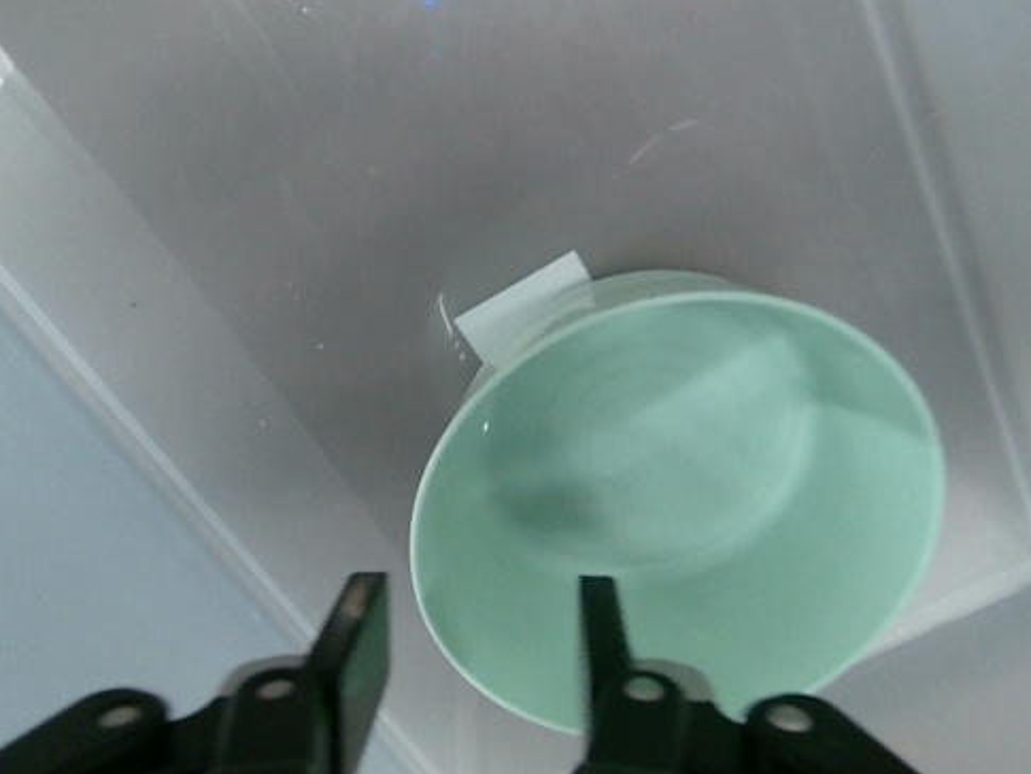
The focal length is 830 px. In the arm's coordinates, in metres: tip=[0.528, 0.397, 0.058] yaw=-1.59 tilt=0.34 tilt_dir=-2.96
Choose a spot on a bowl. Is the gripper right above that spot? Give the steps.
Bowl: pixel (698, 492)
Going straight down, the gripper lands at: (478, 463)
Gap right in the picture ≈ 0.059 m
Gap up in the picture ≈ -0.016 m
Picture right, in the arm's axes = (cos(yaw), sin(yaw)) = (cos(-1.59), sin(-1.59)) = (-0.019, -1.000)
Picture up, in the arm's axes = (-sin(yaw), cos(yaw)) = (1.000, -0.019)
Move = gap right * picture right + gap up * picture up = 0.059 * (-0.019, -1.000) + (-0.016) * (1.000, -0.019) = (-0.017, -0.059) m
New position = tip + move = (0.528, 0.397) + (-0.017, -0.059) = (0.511, 0.338) m
Distance to move = sqrt((-0.017)^2 + (-0.059)^2) = 0.061 m
Lined up (within 0.02 m)? 0.061 >= 0.02, so no
